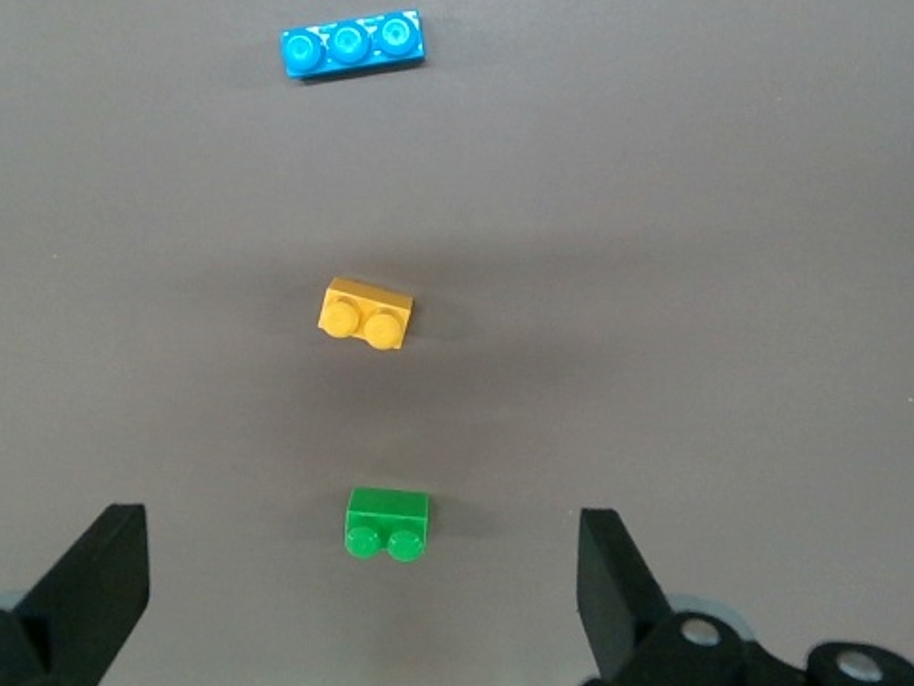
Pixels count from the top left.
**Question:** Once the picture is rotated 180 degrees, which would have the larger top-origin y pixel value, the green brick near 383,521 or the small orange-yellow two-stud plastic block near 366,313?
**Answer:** The small orange-yellow two-stud plastic block

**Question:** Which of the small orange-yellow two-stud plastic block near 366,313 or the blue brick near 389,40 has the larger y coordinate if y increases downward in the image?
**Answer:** The small orange-yellow two-stud plastic block

